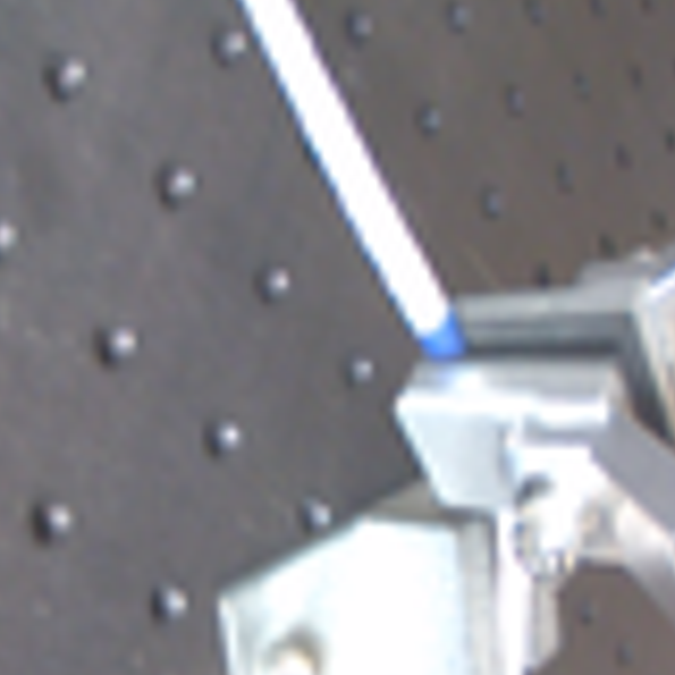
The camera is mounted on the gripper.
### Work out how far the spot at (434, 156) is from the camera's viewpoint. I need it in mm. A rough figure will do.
around 202 mm

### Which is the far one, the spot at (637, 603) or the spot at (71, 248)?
the spot at (637, 603)

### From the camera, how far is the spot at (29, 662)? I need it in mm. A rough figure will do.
around 132 mm

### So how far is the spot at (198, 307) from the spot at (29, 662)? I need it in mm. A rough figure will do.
around 55 mm

